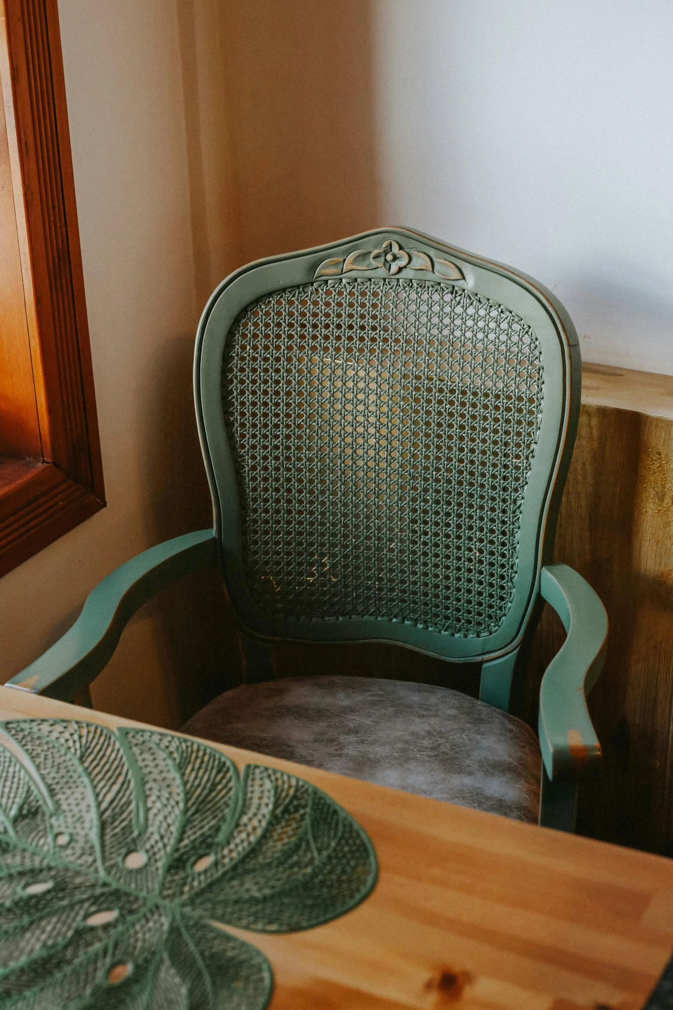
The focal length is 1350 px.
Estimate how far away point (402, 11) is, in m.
1.952
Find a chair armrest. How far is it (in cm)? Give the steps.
Pixel: (570, 674)
Edge pixels: (566, 777), (574, 571)
Apparent size = √((574 - 566)² + (777 - 571)²) = 206 px
Real size ≈ 23.4 cm
Distance from the camera = focal length · real size / apparent size = 1350 · 23.4 / 206 = 153.3 cm
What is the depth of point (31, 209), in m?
1.725
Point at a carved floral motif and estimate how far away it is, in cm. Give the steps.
Pixel: (390, 263)
Edge pixels: (321, 263), (461, 271)
Apparent size = √((461 - 321)² + (271 - 263)²) = 140 px
Real size ≈ 18.4 cm
Distance from the camera = focal length · real size / apparent size = 1350 · 18.4 / 140 = 177.4 cm
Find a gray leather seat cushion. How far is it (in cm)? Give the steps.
Pixel: (385, 736)
Edge pixels: (210, 703), (537, 767)
Apparent size = √((537 - 210)² + (767 - 703)²) = 333 px
Real size ≈ 43.7 cm
Distance from the camera = focal length · real size / apparent size = 1350 · 43.7 / 333 = 177.2 cm
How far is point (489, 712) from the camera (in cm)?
182.0
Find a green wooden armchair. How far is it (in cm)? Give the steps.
Pixel: (382, 519)
Edge pixels: (353, 240), (414, 790)
Apparent size = √((414 - 353)² + (790 - 240)²) = 553 px
Real size ≈ 74.3 cm
Distance from the camera = focal length · real size / apparent size = 1350 · 74.3 / 553 = 181.4 cm
